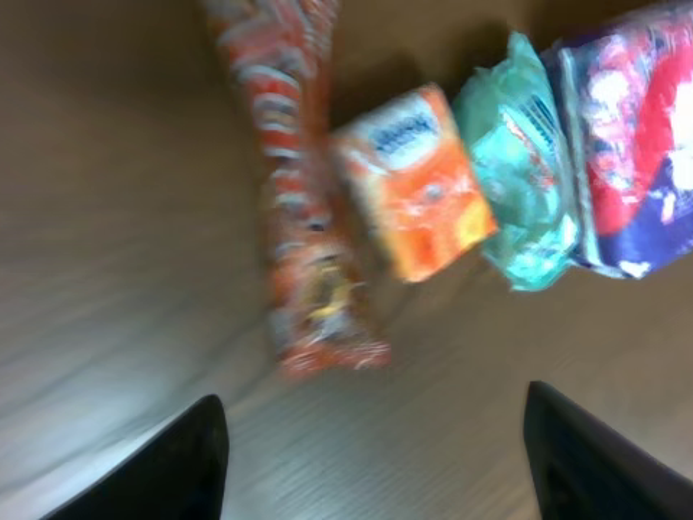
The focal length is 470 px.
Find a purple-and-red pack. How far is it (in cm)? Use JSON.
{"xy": [664, 84], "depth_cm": 21.4}
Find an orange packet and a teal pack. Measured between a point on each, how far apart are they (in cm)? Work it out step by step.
Orange packet: pixel (402, 156), depth ≈ 19.6 cm
Teal pack: pixel (504, 103), depth ≈ 20.2 cm
Gap across the image ≈ 5.1 cm
Depth gap = 20.2 − 19.6 = 0.6 cm
Distance = √(gap across the image² + depth gap²) = √(5.1² + 0.6²) = 5.1 cm
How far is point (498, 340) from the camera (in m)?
0.275
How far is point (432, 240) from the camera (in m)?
0.211
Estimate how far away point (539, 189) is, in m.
0.217
